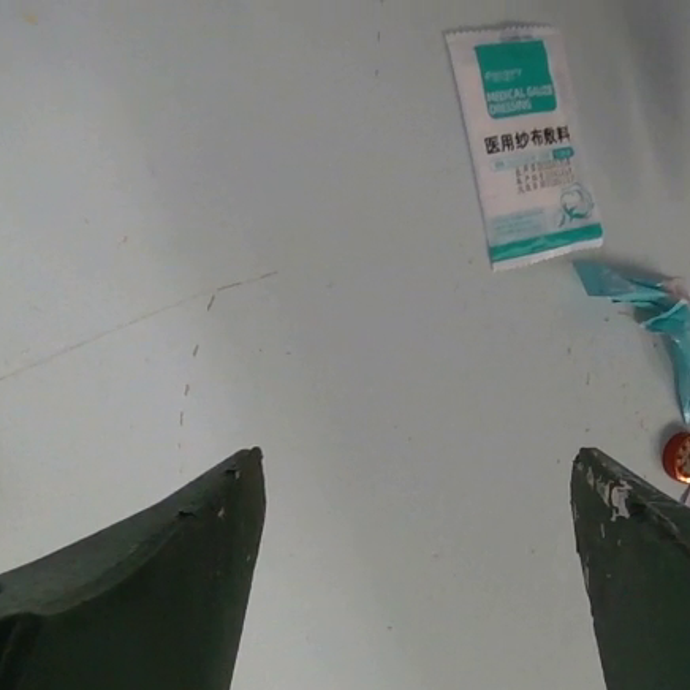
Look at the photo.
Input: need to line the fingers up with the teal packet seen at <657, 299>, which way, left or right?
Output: The answer is right.
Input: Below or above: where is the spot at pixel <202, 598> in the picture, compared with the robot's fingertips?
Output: In the picture, the spot at pixel <202, 598> is below the robot's fingertips.
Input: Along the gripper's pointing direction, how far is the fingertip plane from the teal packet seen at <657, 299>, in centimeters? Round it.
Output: 16 cm from the fingertips.
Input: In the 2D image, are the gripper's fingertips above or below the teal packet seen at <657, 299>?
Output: The gripper's fingertips appear below the teal packet seen at <657, 299> in the 2D image.
